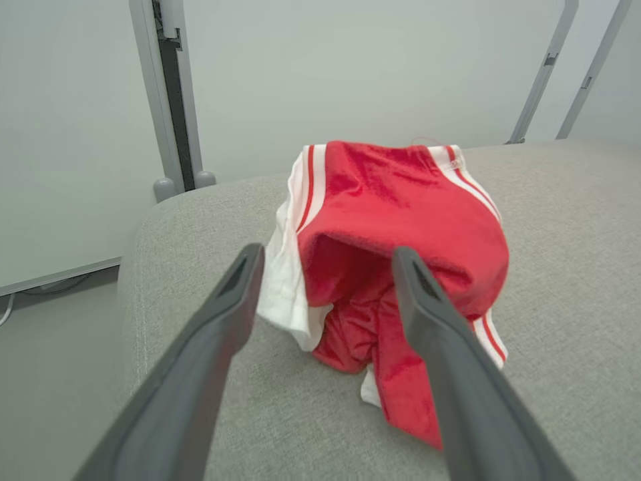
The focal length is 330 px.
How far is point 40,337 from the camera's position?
618mm

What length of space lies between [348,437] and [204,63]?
24.06 inches

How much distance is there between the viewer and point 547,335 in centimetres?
24.4

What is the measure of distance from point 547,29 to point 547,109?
0.25 meters

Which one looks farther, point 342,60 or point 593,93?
point 593,93

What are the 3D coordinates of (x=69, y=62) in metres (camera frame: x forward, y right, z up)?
(0.477, -0.375, 0.266)

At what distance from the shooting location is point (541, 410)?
0.654 ft

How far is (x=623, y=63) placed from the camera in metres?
0.79

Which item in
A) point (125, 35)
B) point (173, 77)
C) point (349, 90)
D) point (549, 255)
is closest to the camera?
point (549, 255)

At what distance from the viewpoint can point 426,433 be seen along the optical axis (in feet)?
0.54

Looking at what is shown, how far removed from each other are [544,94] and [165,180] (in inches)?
45.12

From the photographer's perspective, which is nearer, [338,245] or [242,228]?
[338,245]

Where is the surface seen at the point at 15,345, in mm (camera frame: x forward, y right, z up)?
(602, -571, -196)

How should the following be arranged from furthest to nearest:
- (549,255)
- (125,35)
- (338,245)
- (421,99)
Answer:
(421,99)
(125,35)
(549,255)
(338,245)

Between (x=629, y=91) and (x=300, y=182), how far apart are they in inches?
43.00

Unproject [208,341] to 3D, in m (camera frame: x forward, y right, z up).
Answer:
(0.073, -0.025, -0.022)

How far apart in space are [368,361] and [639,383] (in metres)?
0.20

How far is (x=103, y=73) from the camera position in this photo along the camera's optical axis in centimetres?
50.6

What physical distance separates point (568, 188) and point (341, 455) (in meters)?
0.48

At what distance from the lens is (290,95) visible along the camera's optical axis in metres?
0.67

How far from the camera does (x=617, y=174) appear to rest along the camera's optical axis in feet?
1.70

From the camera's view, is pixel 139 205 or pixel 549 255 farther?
pixel 139 205

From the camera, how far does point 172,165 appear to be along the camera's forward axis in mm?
646
